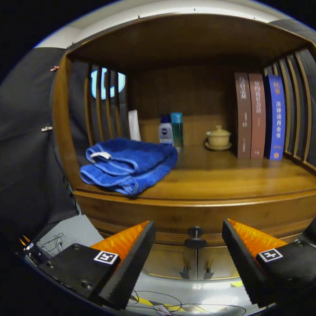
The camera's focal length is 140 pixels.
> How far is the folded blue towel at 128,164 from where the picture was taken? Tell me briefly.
Somewhere near 26 centimeters.
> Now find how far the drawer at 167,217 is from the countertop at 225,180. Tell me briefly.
Looks like 13 centimeters.
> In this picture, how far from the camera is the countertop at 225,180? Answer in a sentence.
The countertop at 225,180 sits about 24 centimeters away.
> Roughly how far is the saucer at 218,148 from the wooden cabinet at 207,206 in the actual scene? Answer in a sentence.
It's about 28 centimeters.
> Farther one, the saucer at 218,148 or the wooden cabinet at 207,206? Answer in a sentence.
The saucer is further away.
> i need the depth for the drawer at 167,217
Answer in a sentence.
The drawer at 167,217 sits about 20 centimeters away.
